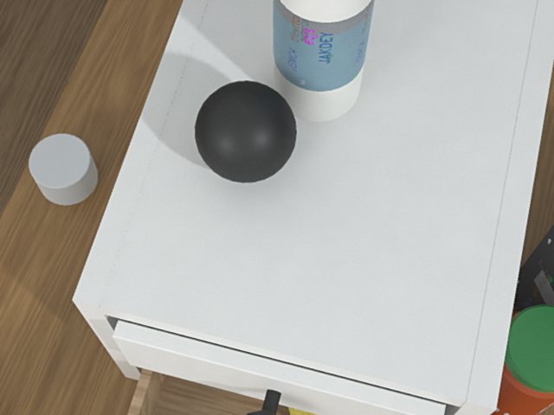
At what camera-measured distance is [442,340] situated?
54.6 centimetres

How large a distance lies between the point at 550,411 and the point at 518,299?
9.6cm

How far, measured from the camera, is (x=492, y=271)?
563 millimetres

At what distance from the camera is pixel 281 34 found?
53.4 centimetres

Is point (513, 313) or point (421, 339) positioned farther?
point (513, 313)

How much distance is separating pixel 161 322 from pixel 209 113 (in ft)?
0.435

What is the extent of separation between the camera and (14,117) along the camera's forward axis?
5.524 feet

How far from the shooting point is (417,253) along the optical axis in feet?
1.866

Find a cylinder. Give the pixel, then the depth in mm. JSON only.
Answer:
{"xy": [63, 169], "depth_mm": 788}

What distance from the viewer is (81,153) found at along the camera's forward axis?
794 mm

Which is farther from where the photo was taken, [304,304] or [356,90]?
[356,90]

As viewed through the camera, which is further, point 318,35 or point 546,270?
point 546,270

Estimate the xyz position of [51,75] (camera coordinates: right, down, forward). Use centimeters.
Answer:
(-43.5, -25.5, 172.0)

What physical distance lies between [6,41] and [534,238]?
1268 millimetres

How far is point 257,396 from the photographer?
621mm

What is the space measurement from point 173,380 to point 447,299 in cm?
27.2

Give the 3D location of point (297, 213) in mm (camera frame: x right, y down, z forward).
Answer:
(13, 4, 580)

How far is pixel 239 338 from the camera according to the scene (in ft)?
1.793
